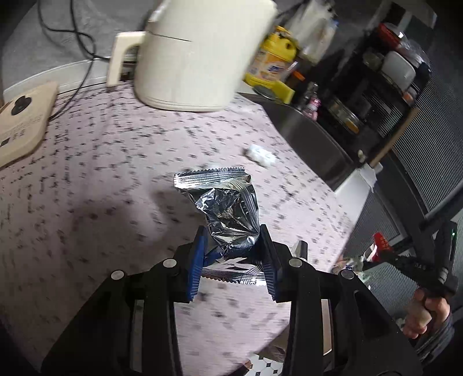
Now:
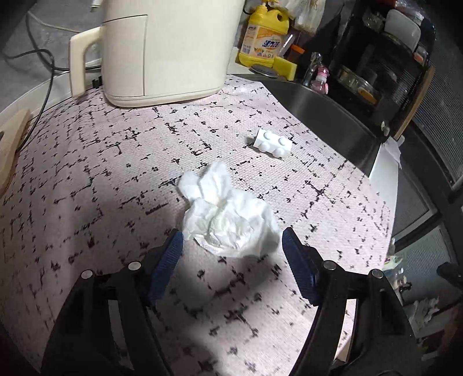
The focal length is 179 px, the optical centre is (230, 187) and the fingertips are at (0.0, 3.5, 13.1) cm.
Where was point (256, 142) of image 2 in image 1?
[249, 153]
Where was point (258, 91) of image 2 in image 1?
[257, 112]
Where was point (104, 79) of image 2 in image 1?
[138, 78]
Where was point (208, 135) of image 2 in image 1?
[216, 142]
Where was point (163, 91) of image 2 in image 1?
[186, 101]
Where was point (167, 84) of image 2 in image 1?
[190, 96]
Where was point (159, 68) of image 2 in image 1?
[187, 82]
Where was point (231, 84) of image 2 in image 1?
[236, 103]
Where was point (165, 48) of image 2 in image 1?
[197, 69]
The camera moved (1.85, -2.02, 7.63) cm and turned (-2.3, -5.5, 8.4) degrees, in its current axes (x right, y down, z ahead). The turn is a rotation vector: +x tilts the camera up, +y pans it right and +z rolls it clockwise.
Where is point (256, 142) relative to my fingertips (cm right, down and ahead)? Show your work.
In image 1: (249, 153)
Lens distortion: small
Without the rotation = (249, 153) rotated by (2.3, 5.5, -8.4) degrees = (261, 141)
Disparity in x = 261 - 256 = 5 px, too small to triangulate
Estimated depth ≈ 19.2 cm
Right of the camera = (x - centre x) · depth / focal length = (256 - 230) · 19.2 / 179 = 2.8 cm
Down from the camera = (y - centre y) · depth / focal length = (142 - 187) · 19.2 / 179 = -4.8 cm
From the fingertips = (right, down, depth) - fingertips = (2.8, -4.8, 19.2) - (0.0, 3.5, 13.1) = (2.8, -8.3, 6.1) cm
If I closed now, would that point be between the fingertips? no
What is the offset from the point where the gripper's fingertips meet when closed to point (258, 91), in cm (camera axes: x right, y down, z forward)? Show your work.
In image 1: (257, 112)
Lens distortion: too large to triangulate
Estimated depth ≈ 28.8 cm
Right of the camera ≈ 5.1 cm
Down from the camera ≈ -17.3 cm
From the fingertips = (right, down, depth) - fingertips = (5.1, -17.3, 28.8) - (0.0, 3.5, 13.1) = (5.1, -20.8, 15.7) cm
If I closed now, would that point be between the fingertips? no
